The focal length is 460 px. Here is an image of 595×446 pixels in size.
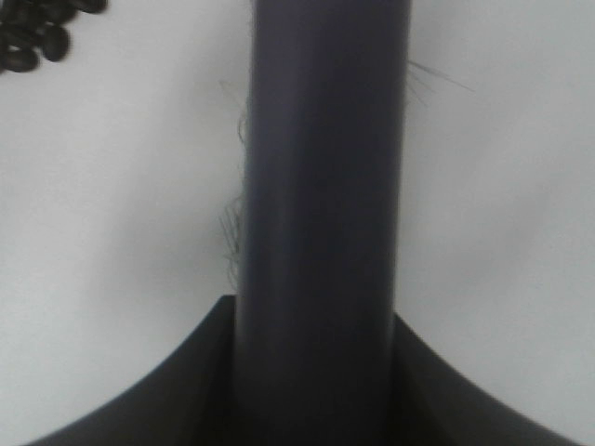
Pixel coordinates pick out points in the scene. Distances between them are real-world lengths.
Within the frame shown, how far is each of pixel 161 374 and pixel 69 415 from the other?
0.425 feet

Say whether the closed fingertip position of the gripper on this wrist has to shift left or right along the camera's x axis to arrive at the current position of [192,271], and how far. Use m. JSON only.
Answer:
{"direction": "left", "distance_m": 0.040}

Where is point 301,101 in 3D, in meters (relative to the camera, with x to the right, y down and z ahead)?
(0.001, -0.021, 0.091)

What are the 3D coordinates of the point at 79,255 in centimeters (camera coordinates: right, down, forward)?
(-7.9, 1.8, 17.0)

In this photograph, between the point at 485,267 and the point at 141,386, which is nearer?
the point at 141,386

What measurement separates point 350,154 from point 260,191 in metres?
0.019

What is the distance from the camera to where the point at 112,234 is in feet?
0.559

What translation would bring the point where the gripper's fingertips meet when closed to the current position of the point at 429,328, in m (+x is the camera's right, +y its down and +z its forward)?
(0.057, 0.021, 0.082)

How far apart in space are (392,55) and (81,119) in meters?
0.115

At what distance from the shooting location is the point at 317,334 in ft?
0.287

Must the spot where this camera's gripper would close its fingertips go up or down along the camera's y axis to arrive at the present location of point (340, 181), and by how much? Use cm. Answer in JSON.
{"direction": "up", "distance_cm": 3.6}

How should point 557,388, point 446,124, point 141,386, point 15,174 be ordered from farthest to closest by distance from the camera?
point 557,388 → point 446,124 → point 15,174 → point 141,386

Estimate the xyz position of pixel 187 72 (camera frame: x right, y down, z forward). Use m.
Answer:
(-0.039, -0.047, 0.164)

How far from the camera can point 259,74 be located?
9.6cm

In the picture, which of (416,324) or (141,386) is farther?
(416,324)

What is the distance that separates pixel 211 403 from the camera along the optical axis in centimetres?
7.8

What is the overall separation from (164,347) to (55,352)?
39 millimetres

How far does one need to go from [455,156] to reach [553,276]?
0.245 feet

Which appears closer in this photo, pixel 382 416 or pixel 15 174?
pixel 382 416

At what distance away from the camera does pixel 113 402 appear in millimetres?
72

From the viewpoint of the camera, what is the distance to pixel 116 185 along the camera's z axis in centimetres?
16.8

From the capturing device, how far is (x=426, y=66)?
181 mm

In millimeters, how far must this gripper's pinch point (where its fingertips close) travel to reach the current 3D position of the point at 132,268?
82

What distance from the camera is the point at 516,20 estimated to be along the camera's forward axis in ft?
0.606

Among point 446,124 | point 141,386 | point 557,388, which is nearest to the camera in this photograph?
point 141,386

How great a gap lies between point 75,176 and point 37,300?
0.048 m

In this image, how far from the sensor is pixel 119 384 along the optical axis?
7.14 inches
